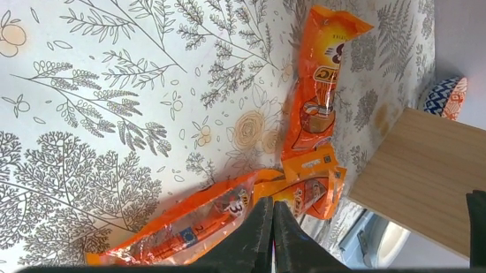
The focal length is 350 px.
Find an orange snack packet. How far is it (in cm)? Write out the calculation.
Location: (329, 29)
Opposite edges: (288, 158), (344, 11)
Size in the image = √((344 − 288)² + (158 − 11)²) = 157 px
Real size ≈ 14.9 cm
Depth = focal length × real size / size in the image = 350 × 14.9 / 157 = 33.2 cm
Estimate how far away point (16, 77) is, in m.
0.178
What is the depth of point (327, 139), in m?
0.373
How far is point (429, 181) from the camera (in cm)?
56.1
